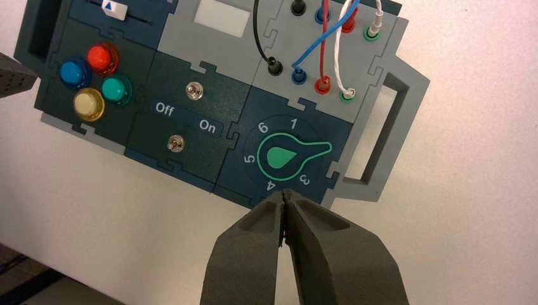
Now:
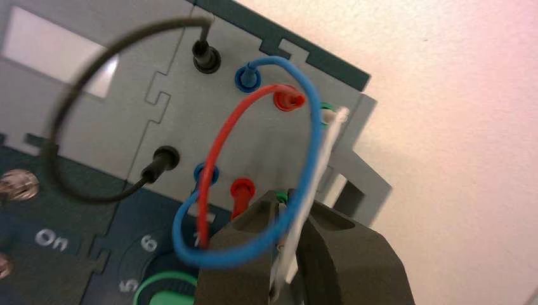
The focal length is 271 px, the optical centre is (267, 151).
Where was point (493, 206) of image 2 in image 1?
out of view
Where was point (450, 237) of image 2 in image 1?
[513, 166]
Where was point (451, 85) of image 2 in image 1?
[486, 30]
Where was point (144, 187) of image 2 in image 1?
[261, 89]
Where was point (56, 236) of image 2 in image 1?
[210, 123]
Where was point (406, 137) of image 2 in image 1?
[450, 76]
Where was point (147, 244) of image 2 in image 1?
[262, 128]
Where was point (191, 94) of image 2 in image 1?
[289, 29]
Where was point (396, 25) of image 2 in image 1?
out of view
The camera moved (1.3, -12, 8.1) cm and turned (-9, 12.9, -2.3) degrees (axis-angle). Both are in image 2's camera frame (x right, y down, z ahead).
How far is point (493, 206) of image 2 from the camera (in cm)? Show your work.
Match in image 1: out of view, so can't triangulate
Depth by eye ≈ 28.5 cm
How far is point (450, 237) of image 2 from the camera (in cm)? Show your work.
Match in image 1: (513, 166)
Lens distortion: small
Without the rotation = (513, 166) rotated by (9, -12.9, 2.3) degrees = (420, 131)
Shift in y = 131 - 237 = -106 px
Pixels from centre = 131 - 151 = -20 px
Depth = (focal length × move down - pixels from centre × move ahead) / shift = (271 × (-12) - (-20) × 8.1) / (-106) = (-3252 - (-162)) / (-106) = -3090 / (-106) = 29.2 cm
